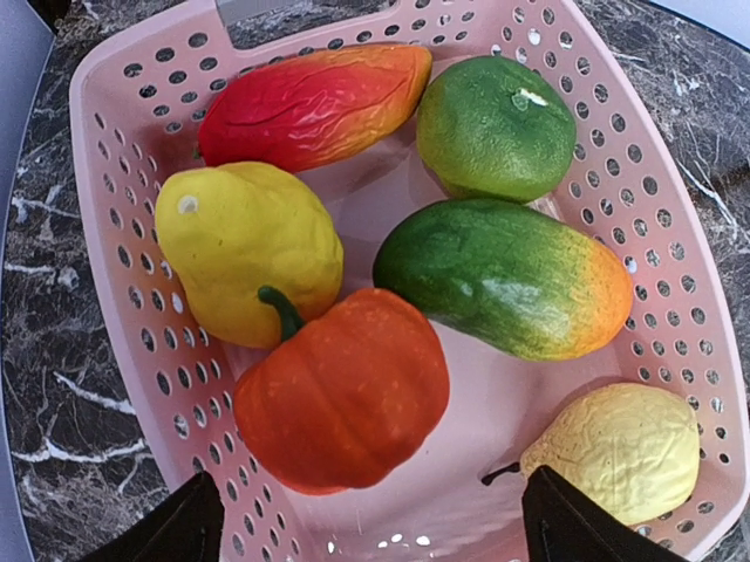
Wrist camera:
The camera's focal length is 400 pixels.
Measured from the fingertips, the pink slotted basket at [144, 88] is 6.9 inches away.
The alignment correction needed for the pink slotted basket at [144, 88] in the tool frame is 3.9 inches to the left and 4.2 inches up.
